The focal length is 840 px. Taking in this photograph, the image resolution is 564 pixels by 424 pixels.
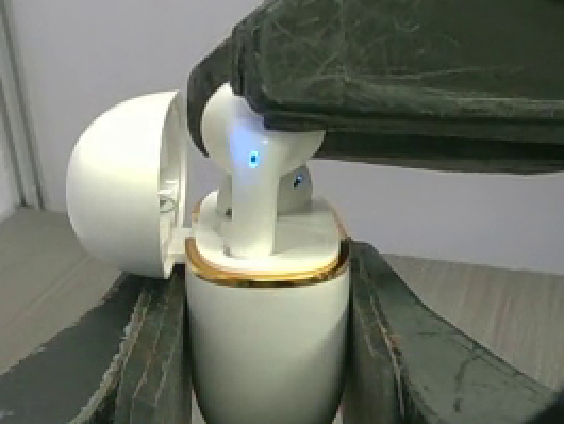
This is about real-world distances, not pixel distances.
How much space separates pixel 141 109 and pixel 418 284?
0.668m

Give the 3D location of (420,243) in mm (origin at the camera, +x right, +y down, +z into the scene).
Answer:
(141, 32, 855)

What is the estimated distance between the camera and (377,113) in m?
0.106

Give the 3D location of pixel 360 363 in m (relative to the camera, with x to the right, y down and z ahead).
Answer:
(0.010, 0.018, 0.104)

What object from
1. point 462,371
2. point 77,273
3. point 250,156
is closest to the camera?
point 462,371

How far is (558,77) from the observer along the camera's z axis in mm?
118

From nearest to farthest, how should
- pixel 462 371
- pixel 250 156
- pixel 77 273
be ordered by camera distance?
1. pixel 462 371
2. pixel 250 156
3. pixel 77 273

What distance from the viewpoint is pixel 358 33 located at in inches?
4.21

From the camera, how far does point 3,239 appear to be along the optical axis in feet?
2.969

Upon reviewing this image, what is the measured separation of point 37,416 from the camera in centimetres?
7.4

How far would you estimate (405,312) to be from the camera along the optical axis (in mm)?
106

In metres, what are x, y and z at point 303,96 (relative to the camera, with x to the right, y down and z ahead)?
(0.003, -0.014, 0.103)

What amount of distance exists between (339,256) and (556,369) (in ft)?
1.881

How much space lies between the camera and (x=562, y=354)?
2.152ft

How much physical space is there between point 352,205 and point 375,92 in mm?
758

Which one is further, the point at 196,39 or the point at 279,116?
the point at 196,39

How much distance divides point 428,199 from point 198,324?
28.92 inches

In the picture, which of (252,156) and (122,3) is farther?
(122,3)

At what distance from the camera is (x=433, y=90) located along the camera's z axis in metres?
0.110

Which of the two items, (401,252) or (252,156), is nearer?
(252,156)

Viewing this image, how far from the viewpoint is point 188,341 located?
0.383ft

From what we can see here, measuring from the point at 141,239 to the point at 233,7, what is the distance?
73.2 centimetres
